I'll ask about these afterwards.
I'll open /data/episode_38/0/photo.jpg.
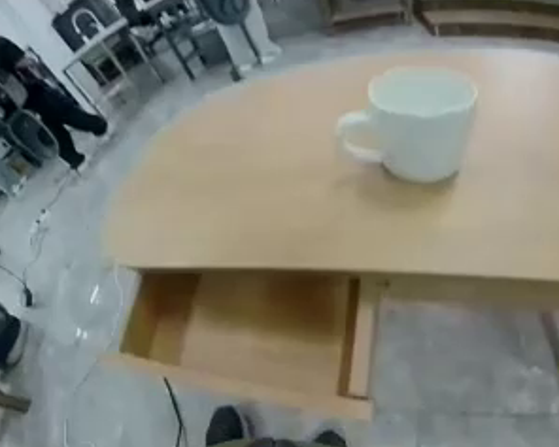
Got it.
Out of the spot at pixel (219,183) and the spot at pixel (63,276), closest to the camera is the spot at pixel (219,183).
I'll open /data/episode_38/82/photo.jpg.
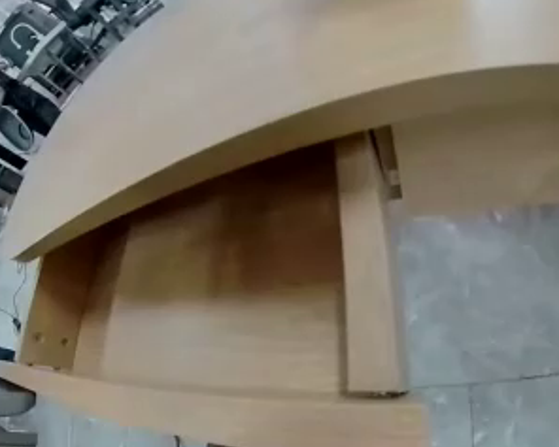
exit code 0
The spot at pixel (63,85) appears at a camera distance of 117.6in.
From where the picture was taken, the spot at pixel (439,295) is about 19.0in away.
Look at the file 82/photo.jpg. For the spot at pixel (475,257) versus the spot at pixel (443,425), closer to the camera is the spot at pixel (443,425).
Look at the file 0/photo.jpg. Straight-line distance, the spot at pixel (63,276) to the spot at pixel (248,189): 61.7in.
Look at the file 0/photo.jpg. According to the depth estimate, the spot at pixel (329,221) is 12.5in from the camera.
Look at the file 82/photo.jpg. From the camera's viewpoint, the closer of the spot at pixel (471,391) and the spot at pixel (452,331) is the spot at pixel (471,391).
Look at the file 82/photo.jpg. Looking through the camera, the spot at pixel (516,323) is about 15.5in away.
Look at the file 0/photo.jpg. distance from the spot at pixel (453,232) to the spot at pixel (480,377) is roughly 20.7in
